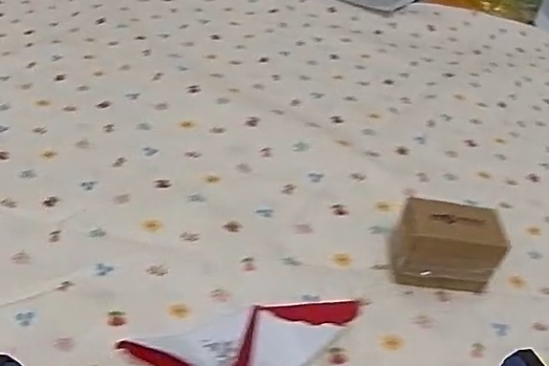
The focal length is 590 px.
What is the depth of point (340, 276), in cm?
25.7
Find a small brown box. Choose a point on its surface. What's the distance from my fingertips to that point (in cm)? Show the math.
Where the fingertips would meet: pixel (259, 347), depth ≈ 13.1 cm
Small brown box: pixel (443, 244), depth ≈ 24.0 cm
Forward = object depth - fingertip depth = 24.0 - 13.1 = 10.9 cm
Right of the fingertips ≈ 7.8 cm
Down from the fingertips ≈ -1.4 cm
Straight-line distance = √(forward² + right² + down²) = √(10.9² + 7.8² + (-1.4)²) = 13.5 cm
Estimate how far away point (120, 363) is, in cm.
20.9
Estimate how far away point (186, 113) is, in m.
0.340
